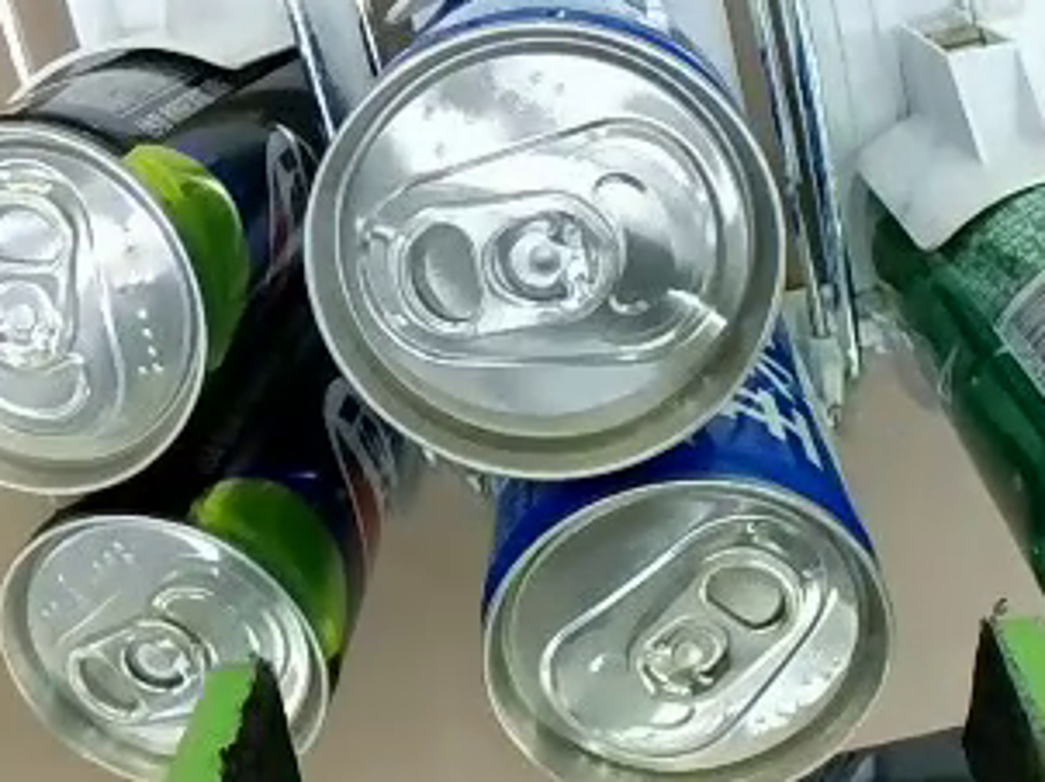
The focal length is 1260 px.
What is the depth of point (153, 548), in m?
0.171
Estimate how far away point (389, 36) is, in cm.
25.8
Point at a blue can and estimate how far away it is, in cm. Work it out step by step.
Pixel: (686, 607)
Edges: (491, 691), (859, 523)
Size in the image = √((859 − 491)² + (691 − 523)²) = 405 px
True size ≈ 5.0 cm
Distance from the camera = focal length × true size ÷ size in the image = 1260 × 5.0 ÷ 405 = 15.6 cm
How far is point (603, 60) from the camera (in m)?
0.128
